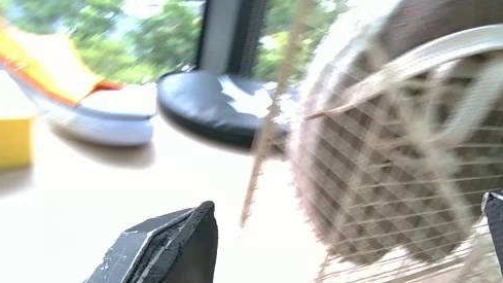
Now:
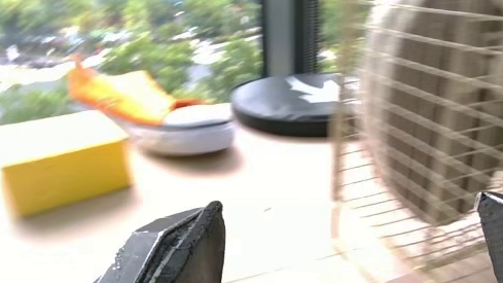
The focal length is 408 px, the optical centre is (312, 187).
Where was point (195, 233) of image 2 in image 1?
on the gripper
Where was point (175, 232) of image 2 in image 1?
on the gripper
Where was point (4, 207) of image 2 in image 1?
out of view
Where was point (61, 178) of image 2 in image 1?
out of view
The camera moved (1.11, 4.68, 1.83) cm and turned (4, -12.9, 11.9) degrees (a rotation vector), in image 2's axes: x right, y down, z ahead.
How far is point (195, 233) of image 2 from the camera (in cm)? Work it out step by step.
Same point in image 1: it moves with the camera, so can't triangulate
Depth by eye ≈ 7.8 cm
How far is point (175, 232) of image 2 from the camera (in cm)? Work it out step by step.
Same point in image 1: it moves with the camera, so can't triangulate
Depth by eye ≈ 7.7 cm
